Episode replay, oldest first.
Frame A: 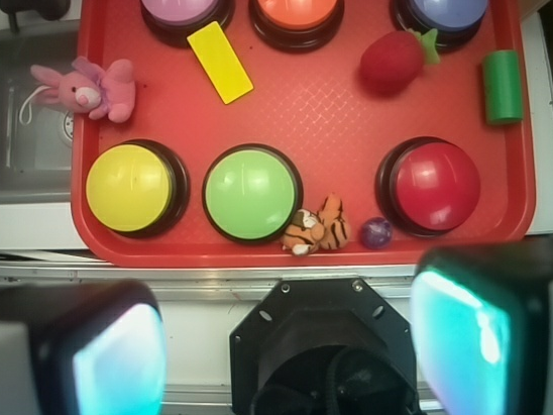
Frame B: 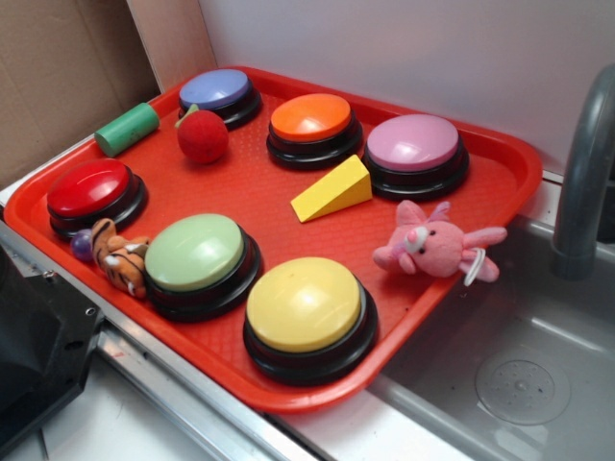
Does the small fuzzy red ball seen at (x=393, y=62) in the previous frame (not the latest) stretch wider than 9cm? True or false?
False.
